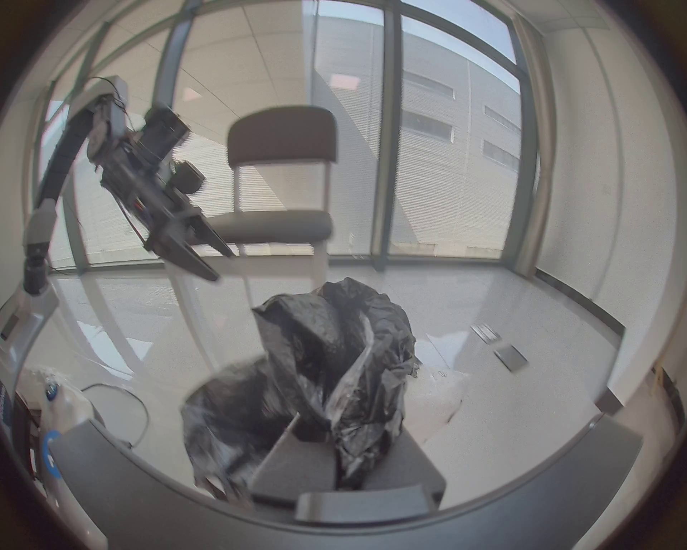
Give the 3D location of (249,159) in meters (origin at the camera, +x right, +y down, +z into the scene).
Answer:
(-0.320, -0.395, 0.523)

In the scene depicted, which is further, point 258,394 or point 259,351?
point 259,351

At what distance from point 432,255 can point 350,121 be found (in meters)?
1.163

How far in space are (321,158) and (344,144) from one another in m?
0.666

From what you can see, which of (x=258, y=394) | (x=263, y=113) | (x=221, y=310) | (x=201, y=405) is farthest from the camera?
(x=221, y=310)

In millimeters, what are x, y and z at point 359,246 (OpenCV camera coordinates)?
(115, -202, 1303)

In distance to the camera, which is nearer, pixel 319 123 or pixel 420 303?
pixel 319 123

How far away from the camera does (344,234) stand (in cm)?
125.2

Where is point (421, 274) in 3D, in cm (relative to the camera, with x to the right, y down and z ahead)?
(55.5, -0.3, 125.0)

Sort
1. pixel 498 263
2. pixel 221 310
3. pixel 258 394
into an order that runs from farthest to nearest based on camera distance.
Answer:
pixel 498 263 > pixel 221 310 > pixel 258 394

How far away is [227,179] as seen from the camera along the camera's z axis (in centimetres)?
98.1

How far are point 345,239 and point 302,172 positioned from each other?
1.731 ft

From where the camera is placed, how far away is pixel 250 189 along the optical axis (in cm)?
104.3

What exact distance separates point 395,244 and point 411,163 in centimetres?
59.2

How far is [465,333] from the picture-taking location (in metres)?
0.701

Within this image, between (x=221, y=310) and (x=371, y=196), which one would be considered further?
(x=371, y=196)

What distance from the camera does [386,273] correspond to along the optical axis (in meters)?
1.243

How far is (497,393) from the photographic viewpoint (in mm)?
423

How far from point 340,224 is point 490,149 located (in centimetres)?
149.1

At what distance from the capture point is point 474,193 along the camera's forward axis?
1269 mm

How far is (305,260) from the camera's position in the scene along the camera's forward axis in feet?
1.053

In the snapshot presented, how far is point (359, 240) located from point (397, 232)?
0.965 ft

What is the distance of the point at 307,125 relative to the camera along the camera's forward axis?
19.88 inches
